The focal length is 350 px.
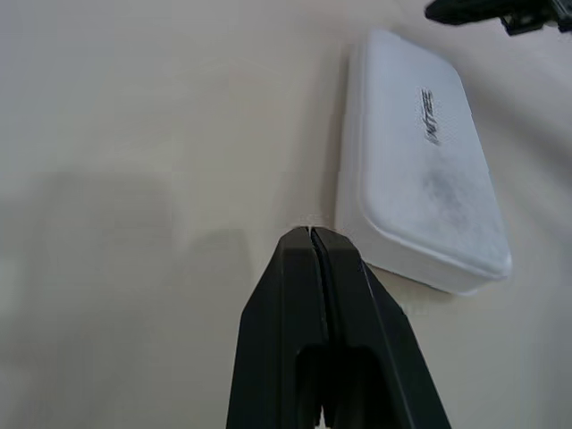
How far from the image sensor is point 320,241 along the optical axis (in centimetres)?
7.9

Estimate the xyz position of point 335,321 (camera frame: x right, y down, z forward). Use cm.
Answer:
(0.9, 1.8, 6.1)

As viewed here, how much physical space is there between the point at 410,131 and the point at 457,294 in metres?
0.083

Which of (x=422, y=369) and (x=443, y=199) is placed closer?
(x=422, y=369)

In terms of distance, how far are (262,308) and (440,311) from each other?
125mm

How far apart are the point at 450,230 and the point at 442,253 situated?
0.040 feet

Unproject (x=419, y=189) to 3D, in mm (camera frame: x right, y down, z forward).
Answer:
(60, -12, 159)

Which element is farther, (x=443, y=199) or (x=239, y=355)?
(x=443, y=199)

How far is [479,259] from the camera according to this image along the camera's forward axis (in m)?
0.152

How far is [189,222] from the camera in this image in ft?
0.499

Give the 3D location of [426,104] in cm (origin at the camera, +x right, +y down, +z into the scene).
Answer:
(8.0, -6.3, 19.8)

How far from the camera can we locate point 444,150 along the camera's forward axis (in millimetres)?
179

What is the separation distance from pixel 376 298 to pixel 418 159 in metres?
0.122

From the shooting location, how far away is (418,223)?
149mm

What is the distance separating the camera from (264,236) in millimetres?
159

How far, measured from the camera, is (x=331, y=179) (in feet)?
0.607

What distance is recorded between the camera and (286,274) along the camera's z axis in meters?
0.069

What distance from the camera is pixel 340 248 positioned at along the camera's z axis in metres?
0.075

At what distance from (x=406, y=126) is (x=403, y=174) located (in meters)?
0.034

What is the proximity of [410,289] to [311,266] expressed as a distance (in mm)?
108
